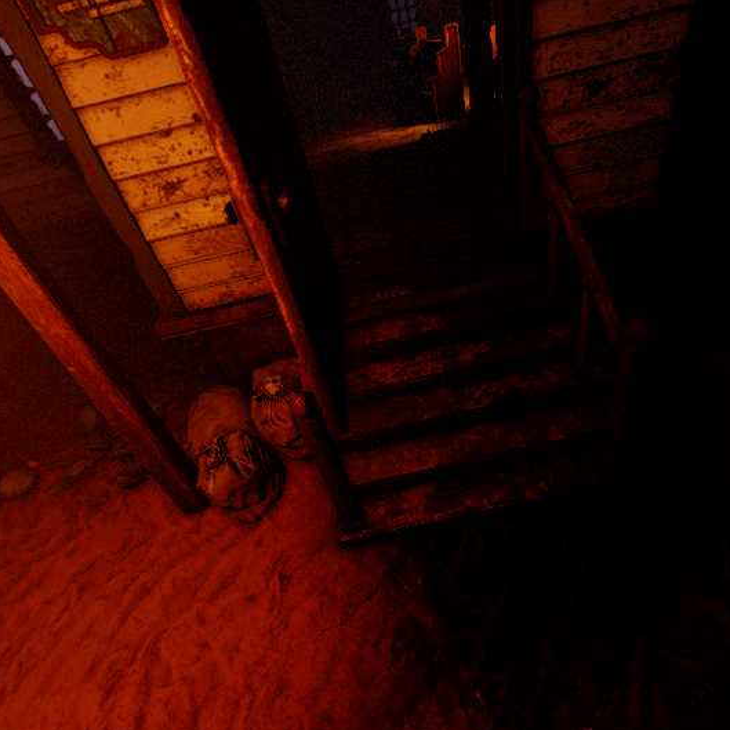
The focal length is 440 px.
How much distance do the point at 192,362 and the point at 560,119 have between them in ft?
13.5

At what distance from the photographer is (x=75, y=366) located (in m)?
2.47

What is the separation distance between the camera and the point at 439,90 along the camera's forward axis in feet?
23.2

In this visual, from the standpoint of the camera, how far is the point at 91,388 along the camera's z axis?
2.56 m

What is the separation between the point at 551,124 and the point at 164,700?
4.08 meters

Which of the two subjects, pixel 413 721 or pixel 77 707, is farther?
pixel 77 707

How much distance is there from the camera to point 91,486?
376 centimetres

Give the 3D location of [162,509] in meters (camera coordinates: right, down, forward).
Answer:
(-1.47, 1.05, 3.37)

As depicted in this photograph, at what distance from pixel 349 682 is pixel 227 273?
272 cm

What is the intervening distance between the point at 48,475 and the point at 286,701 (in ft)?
9.85

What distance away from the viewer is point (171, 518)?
130 inches

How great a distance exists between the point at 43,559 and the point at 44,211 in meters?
5.80

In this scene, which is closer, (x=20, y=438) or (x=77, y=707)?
(x=77, y=707)

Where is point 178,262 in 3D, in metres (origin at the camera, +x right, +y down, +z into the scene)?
(-1.36, -0.76, 3.34)

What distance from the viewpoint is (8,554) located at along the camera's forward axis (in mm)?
3418

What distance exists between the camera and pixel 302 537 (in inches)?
114

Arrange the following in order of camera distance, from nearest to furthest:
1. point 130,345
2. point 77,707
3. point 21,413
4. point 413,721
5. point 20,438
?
point 413,721
point 77,707
point 20,438
point 21,413
point 130,345

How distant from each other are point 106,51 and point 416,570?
342 centimetres

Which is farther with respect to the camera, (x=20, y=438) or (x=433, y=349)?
(x=20, y=438)

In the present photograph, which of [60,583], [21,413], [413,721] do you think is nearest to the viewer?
[413,721]

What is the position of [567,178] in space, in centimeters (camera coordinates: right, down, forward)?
(149, -137, 310)

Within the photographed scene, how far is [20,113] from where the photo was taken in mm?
6104

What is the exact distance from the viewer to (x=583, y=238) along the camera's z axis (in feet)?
7.73
